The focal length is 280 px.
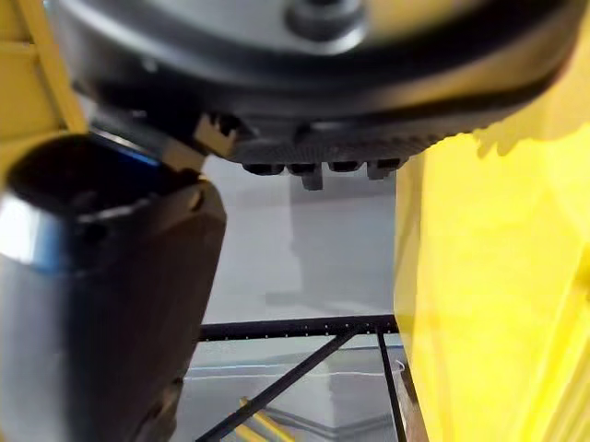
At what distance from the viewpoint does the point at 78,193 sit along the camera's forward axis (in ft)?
0.16

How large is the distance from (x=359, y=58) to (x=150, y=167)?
0.05m

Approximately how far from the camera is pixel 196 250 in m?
0.08

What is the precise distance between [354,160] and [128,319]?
2.79 inches

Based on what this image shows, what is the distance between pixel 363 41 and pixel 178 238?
5.7cm

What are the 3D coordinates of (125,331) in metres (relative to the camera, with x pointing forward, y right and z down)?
(0.063, -0.040, 0.024)

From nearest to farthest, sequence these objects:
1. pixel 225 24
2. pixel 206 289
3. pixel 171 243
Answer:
pixel 225 24, pixel 171 243, pixel 206 289

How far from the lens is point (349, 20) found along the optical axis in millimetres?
46

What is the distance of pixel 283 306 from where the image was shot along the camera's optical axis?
2.644ft

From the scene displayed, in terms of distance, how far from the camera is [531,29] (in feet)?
0.15

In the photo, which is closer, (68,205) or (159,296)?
(68,205)

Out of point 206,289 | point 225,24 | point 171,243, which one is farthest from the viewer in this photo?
point 206,289

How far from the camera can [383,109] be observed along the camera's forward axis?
5.7 cm

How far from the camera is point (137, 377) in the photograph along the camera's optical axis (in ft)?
0.23

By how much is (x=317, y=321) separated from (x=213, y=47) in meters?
0.80

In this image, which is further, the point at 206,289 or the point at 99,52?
the point at 206,289

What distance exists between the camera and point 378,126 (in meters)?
0.06

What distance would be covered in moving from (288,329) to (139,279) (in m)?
0.80

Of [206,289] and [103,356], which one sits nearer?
[103,356]

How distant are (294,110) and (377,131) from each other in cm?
2.1

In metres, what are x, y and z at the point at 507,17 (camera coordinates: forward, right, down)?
(0.043, 0.033, -0.033)

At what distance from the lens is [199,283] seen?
0.08 meters

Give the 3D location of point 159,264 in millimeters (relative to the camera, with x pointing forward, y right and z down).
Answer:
(65, -33, 9)
